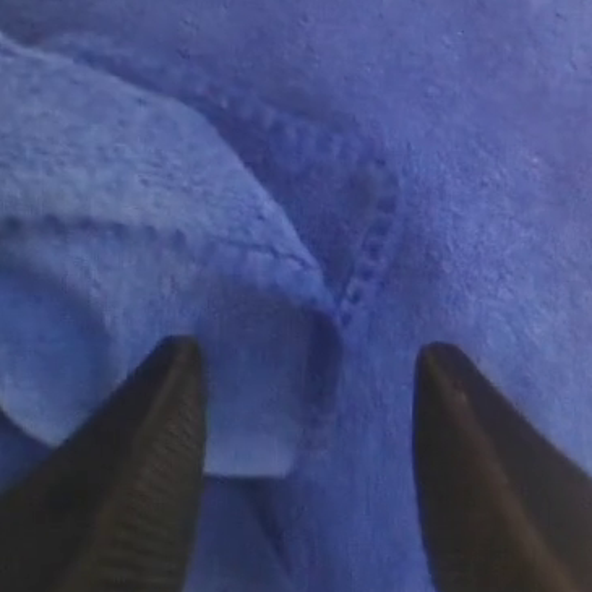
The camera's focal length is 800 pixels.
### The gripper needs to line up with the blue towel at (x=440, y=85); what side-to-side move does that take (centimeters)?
It's 2.7 centimeters right.

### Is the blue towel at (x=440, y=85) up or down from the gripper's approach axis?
Shift up.

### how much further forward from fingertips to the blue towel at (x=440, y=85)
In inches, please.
1.9 inches or so.

